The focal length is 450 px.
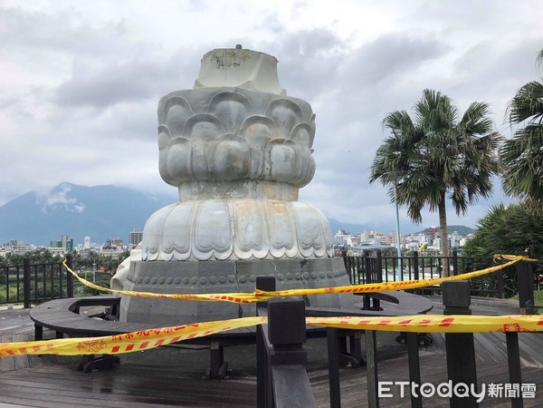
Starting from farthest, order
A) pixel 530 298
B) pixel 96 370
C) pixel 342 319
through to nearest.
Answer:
pixel 530 298 → pixel 96 370 → pixel 342 319

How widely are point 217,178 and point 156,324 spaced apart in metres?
2.04

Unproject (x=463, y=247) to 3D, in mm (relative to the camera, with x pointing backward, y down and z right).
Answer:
(-15320, 1488, 6522)

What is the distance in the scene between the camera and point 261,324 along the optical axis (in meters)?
2.29

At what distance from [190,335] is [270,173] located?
12.9 feet

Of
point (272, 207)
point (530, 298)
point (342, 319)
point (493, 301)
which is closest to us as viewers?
point (342, 319)

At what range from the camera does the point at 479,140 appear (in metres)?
14.4

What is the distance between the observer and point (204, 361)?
5.07 meters

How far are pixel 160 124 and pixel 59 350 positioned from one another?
4.48 meters

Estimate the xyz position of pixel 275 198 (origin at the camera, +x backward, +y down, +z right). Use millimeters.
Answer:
(-6262, -82, 56)

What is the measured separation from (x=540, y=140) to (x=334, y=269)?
5.67 meters

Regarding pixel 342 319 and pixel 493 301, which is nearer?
pixel 342 319

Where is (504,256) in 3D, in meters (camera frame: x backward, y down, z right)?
(-8.27, 0.95, 4.27)

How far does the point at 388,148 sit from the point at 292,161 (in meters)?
10.1

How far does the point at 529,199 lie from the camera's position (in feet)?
30.2

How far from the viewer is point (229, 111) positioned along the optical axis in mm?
5949

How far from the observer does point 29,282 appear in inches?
352

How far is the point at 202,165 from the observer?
593 centimetres

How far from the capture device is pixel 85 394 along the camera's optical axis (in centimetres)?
390

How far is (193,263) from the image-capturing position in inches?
214

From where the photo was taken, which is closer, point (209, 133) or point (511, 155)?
point (209, 133)

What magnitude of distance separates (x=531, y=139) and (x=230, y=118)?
6.44m
